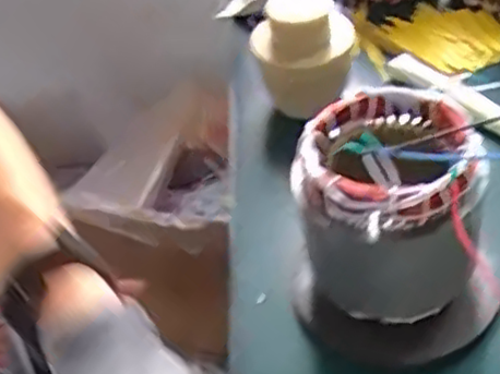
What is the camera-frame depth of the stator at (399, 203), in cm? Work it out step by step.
Edge pixels: (388, 85), (388, 325)
Actual size across the view ≈ 20.8 cm
Size in pixels = 325 - 85 = 240 px
Focal length ≈ 720 px
Distance from the camera = focal length * actual size / size in pixels = 720 * 20.8 / 240 = 62.4 cm
